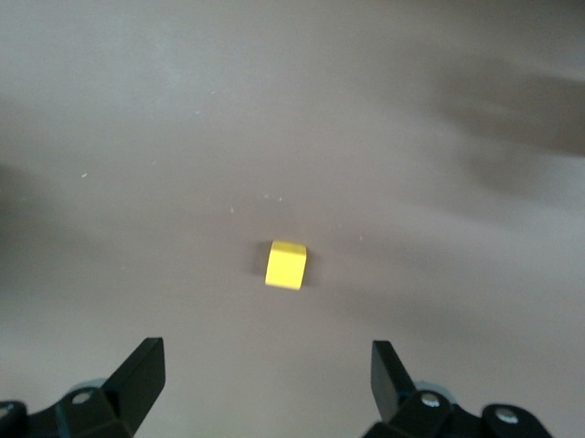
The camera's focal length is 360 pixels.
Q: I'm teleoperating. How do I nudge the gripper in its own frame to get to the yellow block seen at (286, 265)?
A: Right: 0.3 centimeters, down: 3.9 centimeters, forward: 31.5 centimeters.
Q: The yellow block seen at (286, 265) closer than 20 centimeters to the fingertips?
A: No.
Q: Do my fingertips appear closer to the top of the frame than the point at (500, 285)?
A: No.
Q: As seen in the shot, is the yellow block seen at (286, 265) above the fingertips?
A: Yes.
